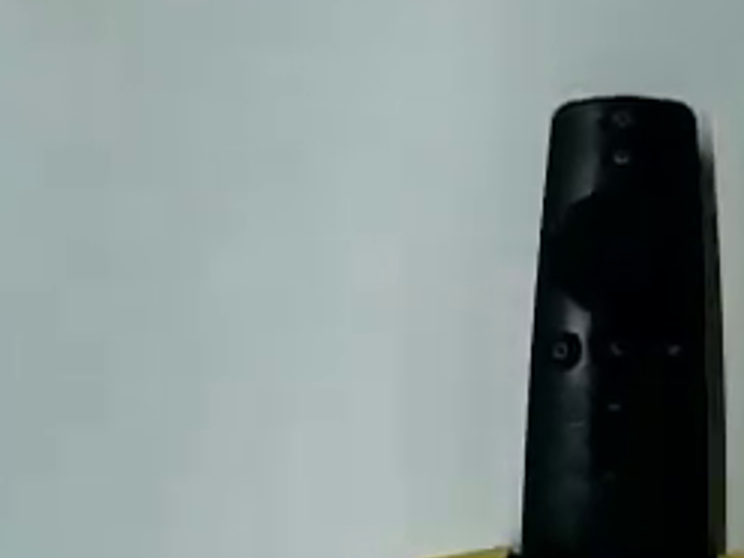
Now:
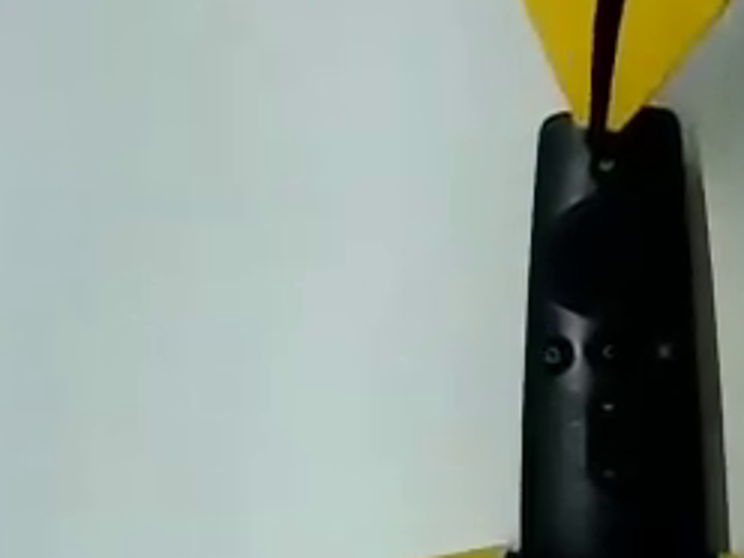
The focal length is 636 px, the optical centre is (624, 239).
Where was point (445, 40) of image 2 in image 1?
[671, 3]
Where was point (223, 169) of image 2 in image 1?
[426, 114]
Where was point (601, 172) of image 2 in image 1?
moved
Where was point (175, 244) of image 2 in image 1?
[370, 194]
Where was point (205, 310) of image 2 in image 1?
[422, 270]
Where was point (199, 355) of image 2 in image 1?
[418, 321]
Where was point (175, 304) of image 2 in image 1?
[378, 262]
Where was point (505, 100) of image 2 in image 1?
out of view
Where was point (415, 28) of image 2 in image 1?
out of view
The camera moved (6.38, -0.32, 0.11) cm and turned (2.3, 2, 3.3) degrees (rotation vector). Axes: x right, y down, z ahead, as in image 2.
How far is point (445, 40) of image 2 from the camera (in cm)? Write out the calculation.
In image 1: (671, 3)
Lens distortion: too large to triangulate
Estimated depth ≈ 19.8 cm
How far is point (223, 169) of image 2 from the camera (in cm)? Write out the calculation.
In image 1: (426, 114)
Lens distortion: too large to triangulate
Estimated depth ≈ 17.5 cm
